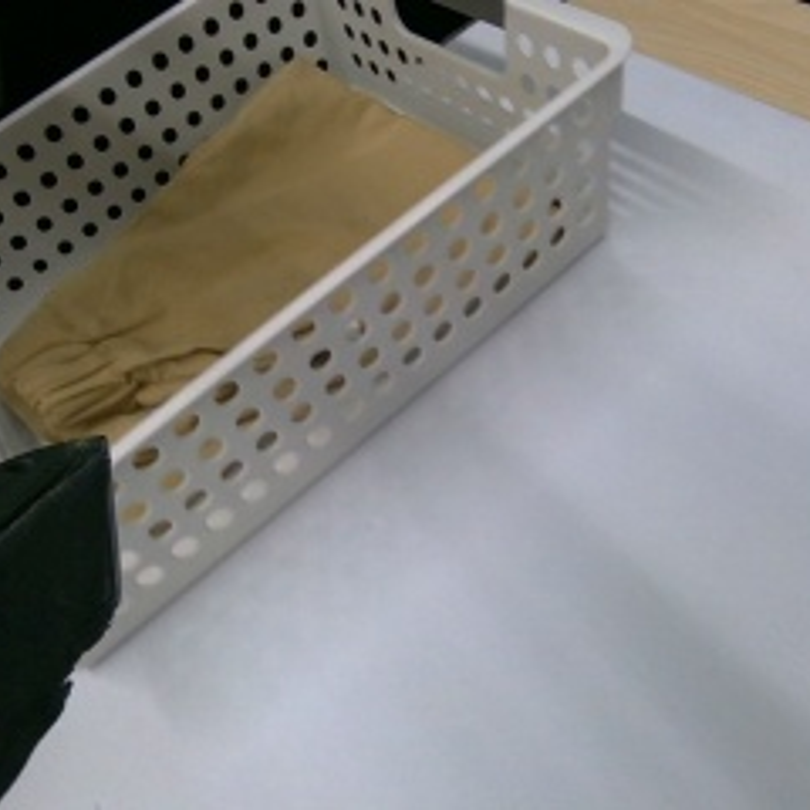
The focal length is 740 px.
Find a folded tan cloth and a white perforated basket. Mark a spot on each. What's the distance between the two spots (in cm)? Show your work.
Folded tan cloth: pixel (244, 237), depth ≈ 33.0 cm
White perforated basket: pixel (396, 285), depth ≈ 23.5 cm
Offset in the image plane ≈ 7.8 cm
Depth offset = 33.0 − 23.5 = 9.5 cm
Distance = √(offset in the image plane² + depth offset²) = √(7.8² + 9.5²) = 12.3 cm
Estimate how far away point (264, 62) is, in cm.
37.6
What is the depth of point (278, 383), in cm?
22.9
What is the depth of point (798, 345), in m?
0.256
